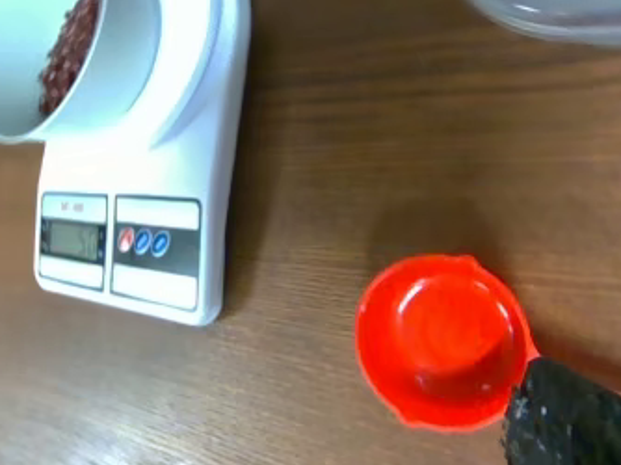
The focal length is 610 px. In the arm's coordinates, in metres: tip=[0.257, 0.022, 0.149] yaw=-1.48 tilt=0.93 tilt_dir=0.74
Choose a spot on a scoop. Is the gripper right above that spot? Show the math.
Scoop: pixel (445, 339)
Going straight down, the gripper lands at: (507, 353)
Gap right in the picture ≈ -0.021 m
Gap up in the picture ≈ 0.004 m
Picture right, in the arm's axes = (cos(yaw), sin(yaw)) = (cos(-1.48), sin(-1.48)) = (0.091, -0.996)
Picture up, in the arm's axes = (-sin(yaw), cos(yaw)) = (0.996, 0.091)
Move = gap right · picture right + gap up · picture up = -0.021 · (0.091, -0.996) + 0.004 · (0.996, 0.091) = (0.002, 0.021) m
Goal = tip + move = (0.257, 0.022) + (0.002, 0.021) = (0.259, 0.043) m
Length of the move = √(0.002² + 0.021²) = 0.021 m
Lined up (within 0.02 m)? 0.021 ≥ 0.02, so no
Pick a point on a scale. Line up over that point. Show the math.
Scale: pixel (134, 181)
Going straight down, the gripper lands at: (507, 353)
Gap right in the picture ≈ -0.181 m
Gap up in the picture ≈ 0.084 m
Picture right, in the arm's axes = (cos(yaw), sin(yaw)) = (cos(-1.48), sin(-1.48)) = (0.091, -0.996)
Picture up, in the arm's axes = (-sin(yaw), cos(yaw)) = (0.996, 0.091)
Move = gap right · picture right + gap up · picture up = -0.181 · (0.091, -0.996) + 0.084 · (0.996, 0.091) = (0.067, 0.188) m
Goal = tip + move = (0.257, 0.022) + (0.067, 0.188) = (0.324, 0.210) m
Length of the move = √(0.067² + 0.188²) = 0.200 m
Lined up already (within 0.02 m)? 0.200 ≥ 0.02, so no
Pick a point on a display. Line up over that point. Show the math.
Display: pixel (73, 237)
Going straight down, the gripper lands at: (507, 353)
Gap right in the picture ≈ -0.240 m
Gap up in the picture ≈ 0.059 m
Picture right, in the arm's axes = (cos(yaw), sin(yaw)) = (cos(-1.48), sin(-1.48)) = (0.091, -0.996)
Picture up, in the arm's axes = (-sin(yaw), cos(yaw)) = (0.996, 0.091)
Move = gap right · picture right + gap up · picture up = -0.240 · (0.091, -0.996) + 0.059 · (0.996, 0.091) = (0.037, 0.244) m
Goal = tip + move = (0.257, 0.022) + (0.037, 0.244) = (0.294, 0.266) m
Length of the move = √(0.037² + 0.244²) = 0.247 m
Lined up already (within 0.02 m)? 0.247 ≥ 0.02, so no
